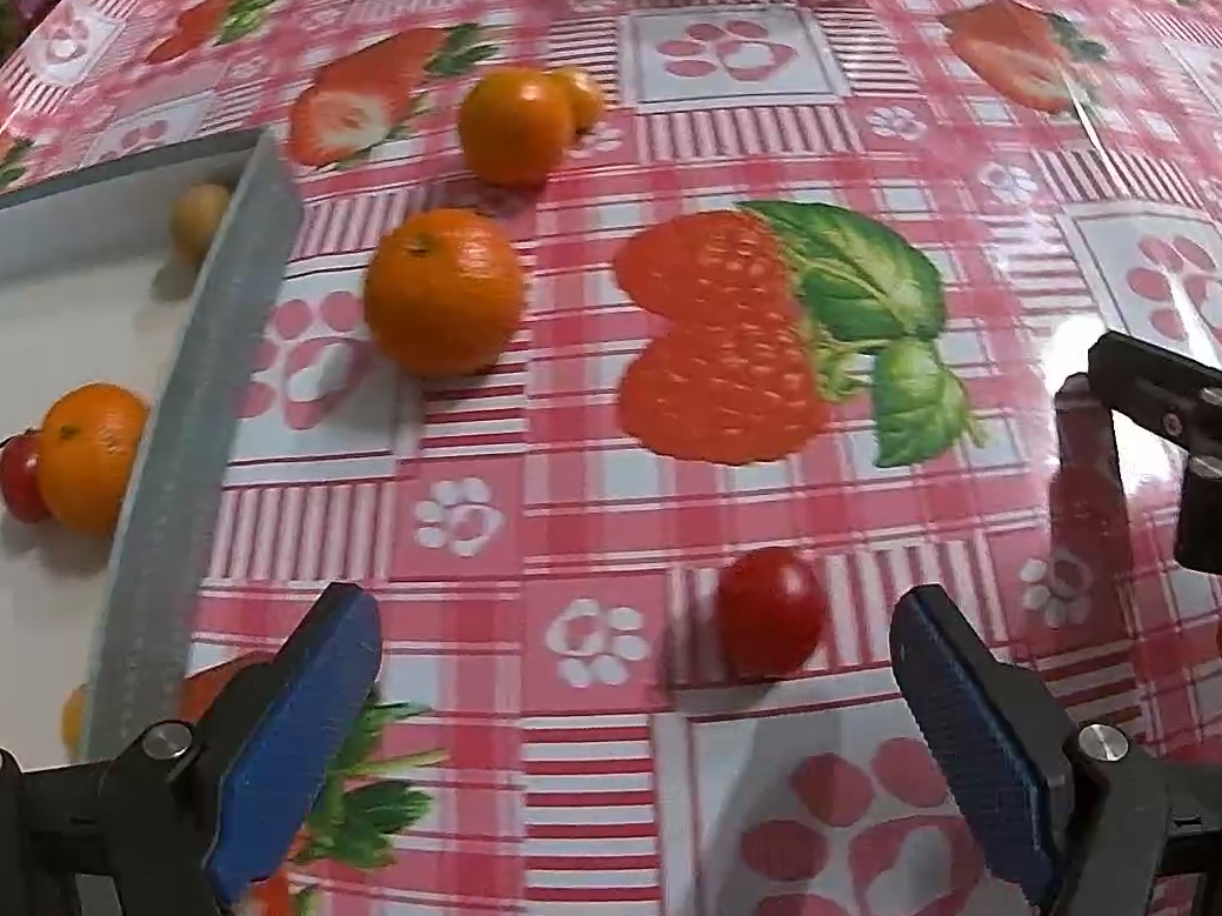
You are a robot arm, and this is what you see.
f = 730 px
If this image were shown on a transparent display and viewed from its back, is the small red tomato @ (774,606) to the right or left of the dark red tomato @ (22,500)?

Left

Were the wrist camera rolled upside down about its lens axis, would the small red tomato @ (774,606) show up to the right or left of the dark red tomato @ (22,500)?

Left

